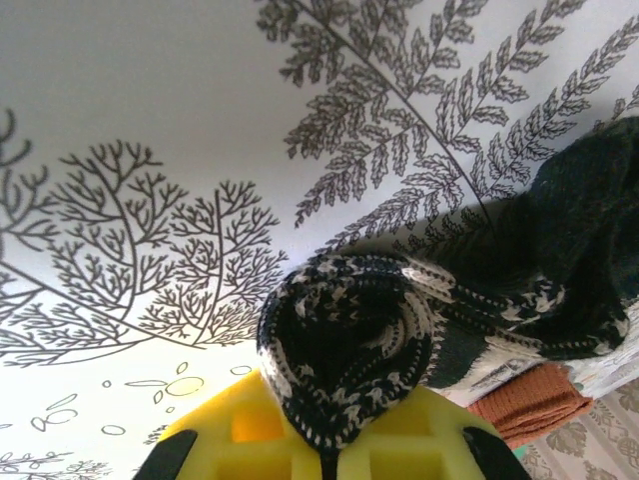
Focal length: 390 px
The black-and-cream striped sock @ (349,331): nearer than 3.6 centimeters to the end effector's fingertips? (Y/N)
Y.
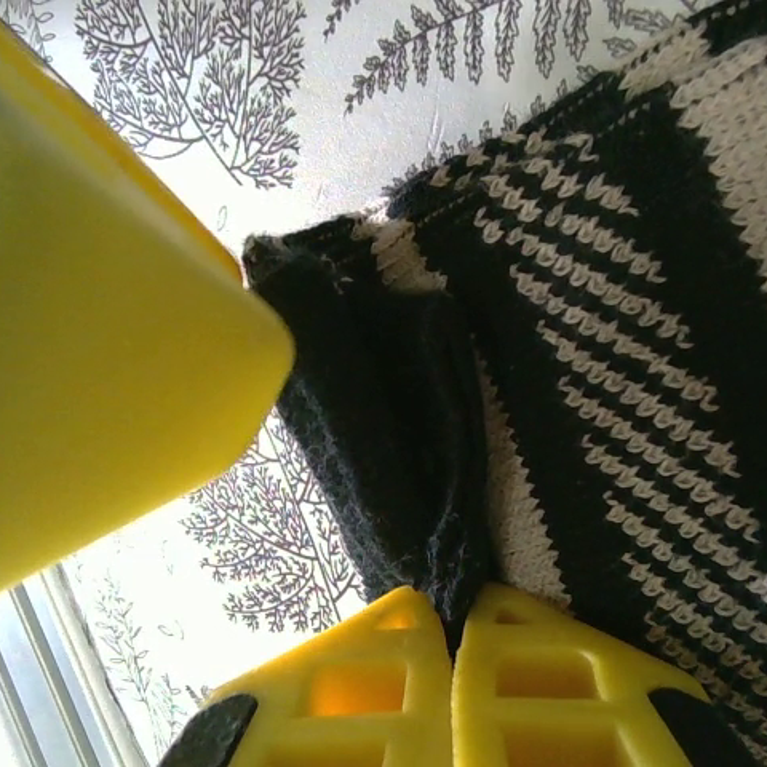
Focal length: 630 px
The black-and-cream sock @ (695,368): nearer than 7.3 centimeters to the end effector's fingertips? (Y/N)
Y.
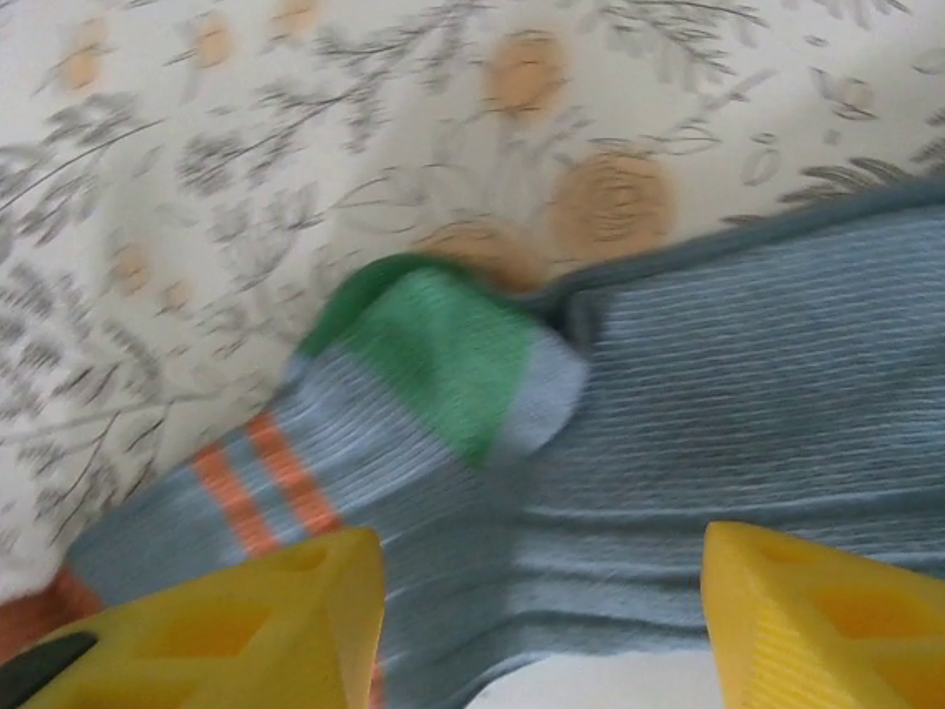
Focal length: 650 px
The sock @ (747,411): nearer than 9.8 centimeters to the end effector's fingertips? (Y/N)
Y.
